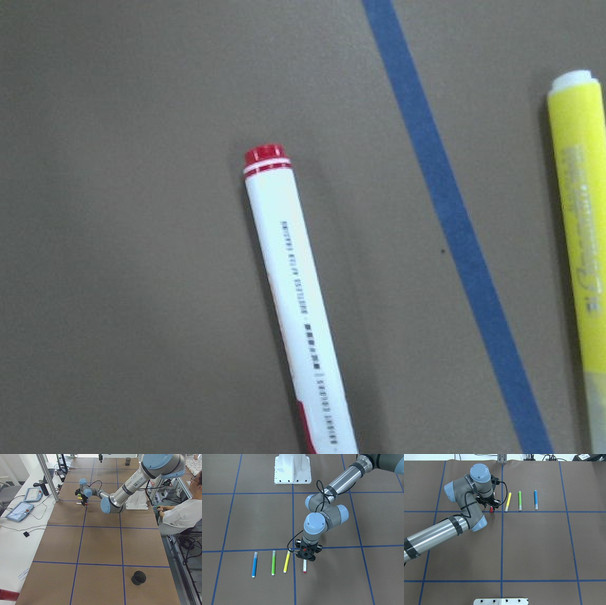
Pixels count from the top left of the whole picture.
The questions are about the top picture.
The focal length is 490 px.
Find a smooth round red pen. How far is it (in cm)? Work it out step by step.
Pixel: (303, 347)
Edges: (281, 333), (327, 322)
Size in the image = √((327 - 281)² + (333 - 322)²) = 47 px
Actual size ≈ 1.5 cm
Distance = focal length · actual size / size in the image = 490 · 1.5 / 47 = 15.6 cm
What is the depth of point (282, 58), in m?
0.171
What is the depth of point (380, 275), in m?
0.168
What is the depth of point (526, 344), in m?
0.167
